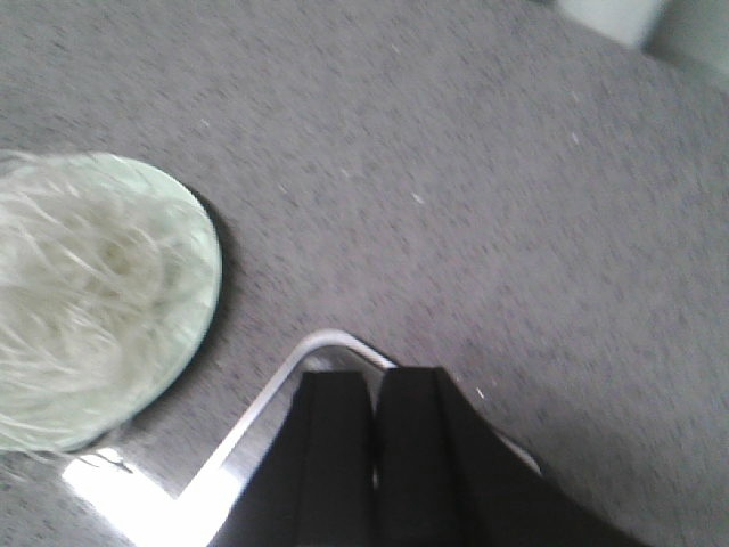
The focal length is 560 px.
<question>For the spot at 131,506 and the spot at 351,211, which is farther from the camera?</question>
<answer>For the spot at 131,506 versus the spot at 351,211, the deeper object is the spot at 351,211.</answer>
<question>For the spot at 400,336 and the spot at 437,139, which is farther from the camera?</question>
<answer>For the spot at 400,336 versus the spot at 437,139, the deeper object is the spot at 437,139.</answer>
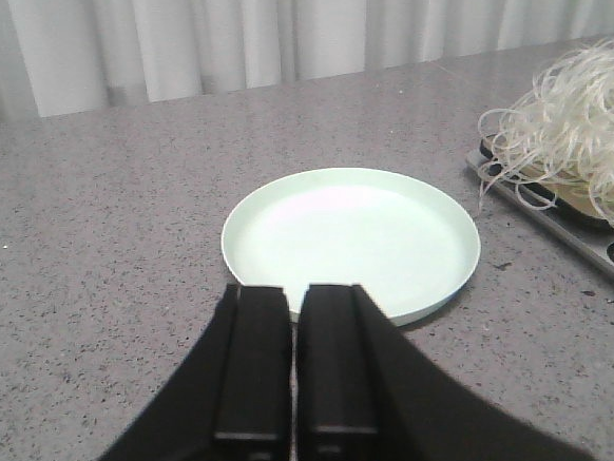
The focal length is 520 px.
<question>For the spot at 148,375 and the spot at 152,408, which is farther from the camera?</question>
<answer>For the spot at 148,375 versus the spot at 152,408, the deeper object is the spot at 148,375.</answer>
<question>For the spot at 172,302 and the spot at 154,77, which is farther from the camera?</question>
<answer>For the spot at 172,302 versus the spot at 154,77, the deeper object is the spot at 154,77.</answer>
